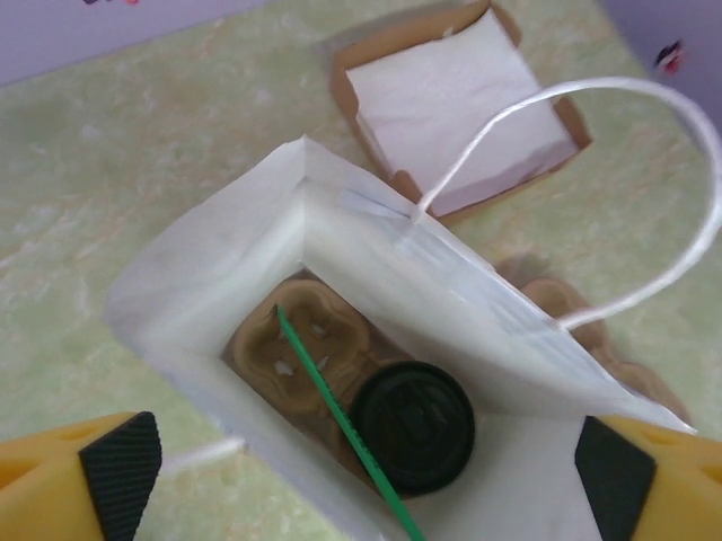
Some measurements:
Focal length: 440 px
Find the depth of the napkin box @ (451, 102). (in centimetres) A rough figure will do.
50 centimetres from the camera.
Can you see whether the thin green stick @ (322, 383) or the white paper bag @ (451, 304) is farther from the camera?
Looks like the thin green stick.
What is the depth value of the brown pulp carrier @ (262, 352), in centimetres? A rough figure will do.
About 40 centimetres.
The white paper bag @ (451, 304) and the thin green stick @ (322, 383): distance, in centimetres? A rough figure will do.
It comes to 13 centimetres.
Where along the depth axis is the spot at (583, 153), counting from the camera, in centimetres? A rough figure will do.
Approximately 53 centimetres.
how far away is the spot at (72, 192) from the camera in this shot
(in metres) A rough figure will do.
It's about 0.44 metres away.
